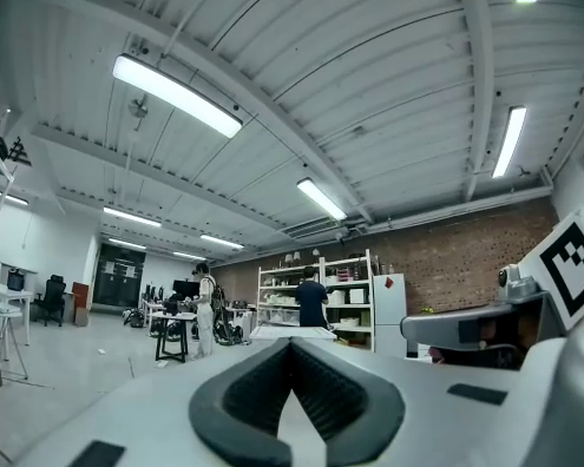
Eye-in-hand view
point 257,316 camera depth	4.3 metres
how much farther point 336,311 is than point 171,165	1.2 metres
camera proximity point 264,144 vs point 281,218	point 264,144
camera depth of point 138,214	3.6 metres
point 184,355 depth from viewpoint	2.2 metres
